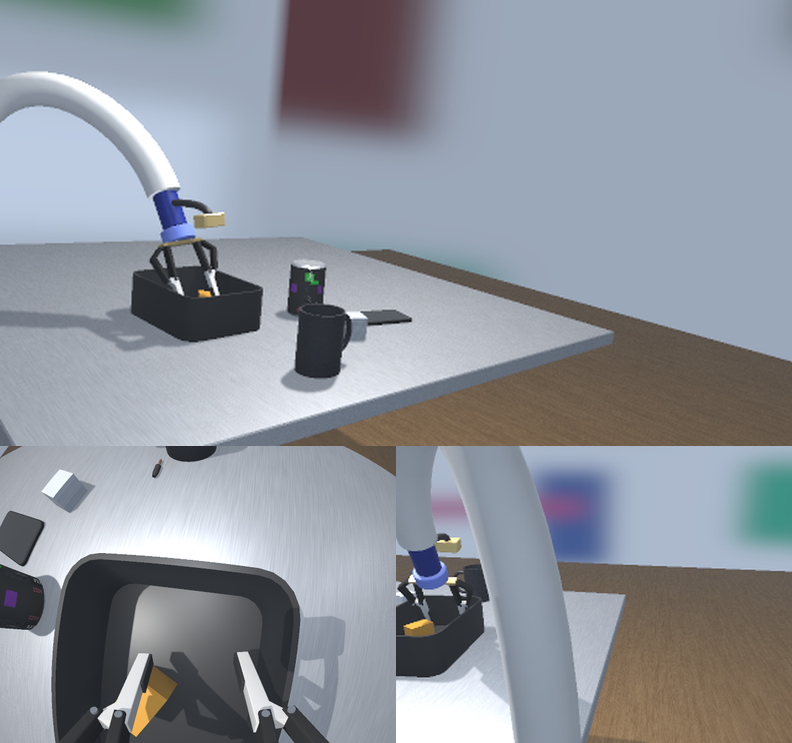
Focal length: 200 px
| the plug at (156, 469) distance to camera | 21.9 cm. |
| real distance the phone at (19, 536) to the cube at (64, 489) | 12.6 cm. |
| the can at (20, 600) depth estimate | 15.8 cm. |
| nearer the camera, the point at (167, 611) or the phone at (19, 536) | The point at (167, 611). |
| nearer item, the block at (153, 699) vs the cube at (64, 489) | The block. |
